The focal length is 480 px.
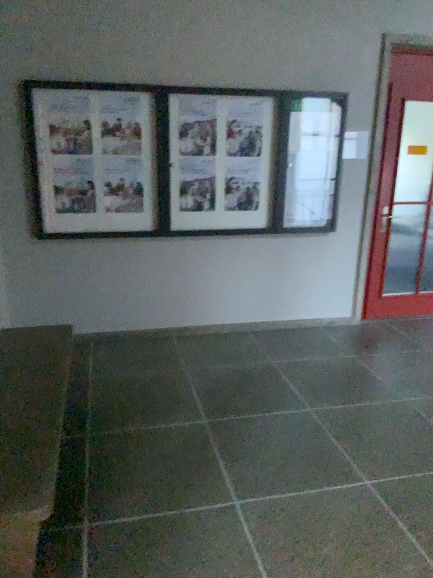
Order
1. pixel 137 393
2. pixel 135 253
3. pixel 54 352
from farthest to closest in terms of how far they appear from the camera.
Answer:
pixel 135 253 > pixel 137 393 > pixel 54 352

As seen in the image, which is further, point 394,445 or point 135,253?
point 135,253

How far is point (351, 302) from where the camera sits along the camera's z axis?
4.50m

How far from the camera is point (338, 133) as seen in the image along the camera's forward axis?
404 centimetres

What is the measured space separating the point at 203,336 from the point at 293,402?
1.23 meters

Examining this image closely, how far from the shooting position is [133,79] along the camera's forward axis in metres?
3.56

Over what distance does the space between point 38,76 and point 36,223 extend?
1.04 metres

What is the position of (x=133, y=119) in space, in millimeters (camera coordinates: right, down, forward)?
(-620, -1224, 3629)

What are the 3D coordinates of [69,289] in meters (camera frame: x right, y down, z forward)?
(-1.17, 0.05, 3.88)

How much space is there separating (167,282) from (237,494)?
2.11m

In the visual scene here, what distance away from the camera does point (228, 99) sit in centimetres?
376

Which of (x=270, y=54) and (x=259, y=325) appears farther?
(x=259, y=325)

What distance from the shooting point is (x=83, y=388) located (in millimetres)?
3201

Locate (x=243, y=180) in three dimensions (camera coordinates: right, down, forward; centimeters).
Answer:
(23, -84, 397)

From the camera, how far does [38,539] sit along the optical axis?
75.6 inches

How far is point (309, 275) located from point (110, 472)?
257 centimetres

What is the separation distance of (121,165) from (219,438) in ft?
7.10

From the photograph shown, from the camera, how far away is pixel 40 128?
3.49 meters

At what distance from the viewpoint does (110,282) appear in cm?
395

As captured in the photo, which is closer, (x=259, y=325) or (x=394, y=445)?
(x=394, y=445)

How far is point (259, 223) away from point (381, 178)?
3.85 feet

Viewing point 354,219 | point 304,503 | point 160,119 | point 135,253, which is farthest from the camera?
point 354,219

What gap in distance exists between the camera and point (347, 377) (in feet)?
11.4
